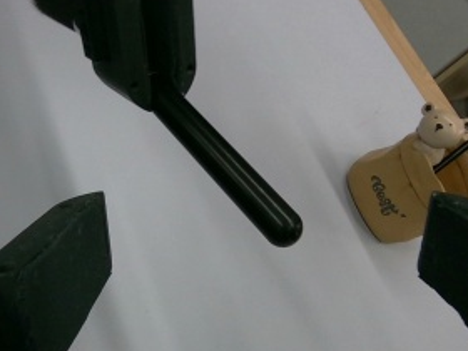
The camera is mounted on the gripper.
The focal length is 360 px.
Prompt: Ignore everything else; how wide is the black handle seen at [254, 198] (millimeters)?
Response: 11 millimetres

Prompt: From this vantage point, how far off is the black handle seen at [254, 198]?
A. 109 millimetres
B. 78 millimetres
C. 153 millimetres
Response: A

